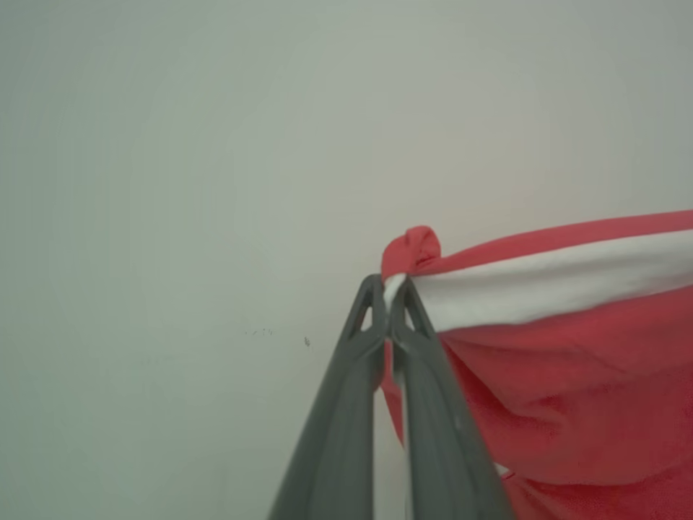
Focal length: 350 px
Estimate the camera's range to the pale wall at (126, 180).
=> 23.6 cm.
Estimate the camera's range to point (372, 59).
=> 28.0 cm.
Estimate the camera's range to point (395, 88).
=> 27.4 cm.
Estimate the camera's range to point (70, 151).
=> 22.4 cm.
